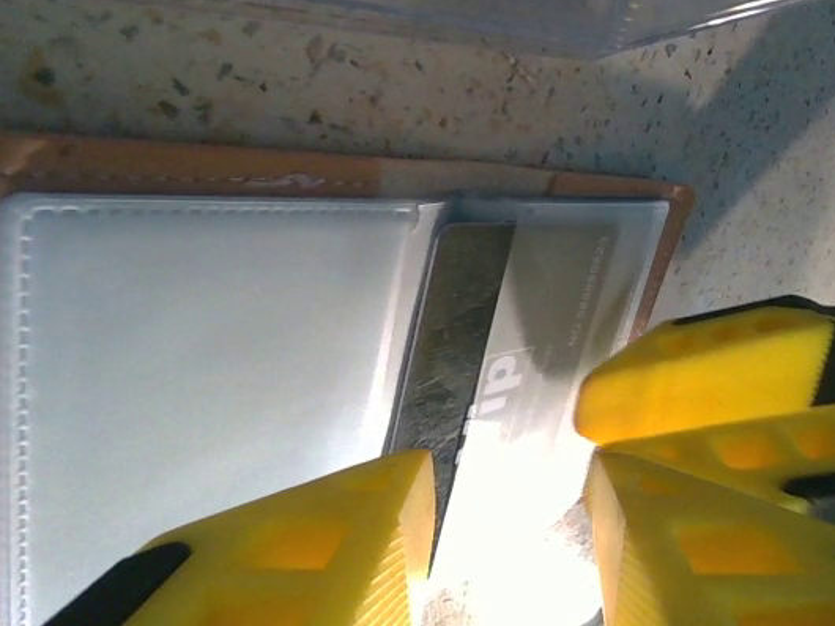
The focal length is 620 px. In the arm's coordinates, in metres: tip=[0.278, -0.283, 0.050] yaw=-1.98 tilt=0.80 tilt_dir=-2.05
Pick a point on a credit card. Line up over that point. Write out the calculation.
Credit card: at (468, 342)
Spot straight below the gripper: (380, 378)
Offset right in the image ≈ 0.021 m
Offset up in the image ≈ -0.003 m
Image right, in the arm's axes = (cos(yaw), sin(yaw)) = (cos(-1.98), sin(-1.98)) = (-0.398, -0.917)
Image up, in the arm's axes = (-sin(yaw), cos(yaw)) = (0.917, -0.398)
Move = offset right × image right + offset up × image up = 0.021 × (-0.398, -0.917) + (-0.003) × (0.917, -0.398) = (-0.011, -0.018) m
Target = tip + move = (0.278, -0.283) + (-0.011, -0.018) = (0.267, -0.301) m
Distance to move = √((-0.011)² + (-0.018)²) = 0.021 m
Already lined up (within 0.02 m)? 0.021 ≥ 0.02, so no
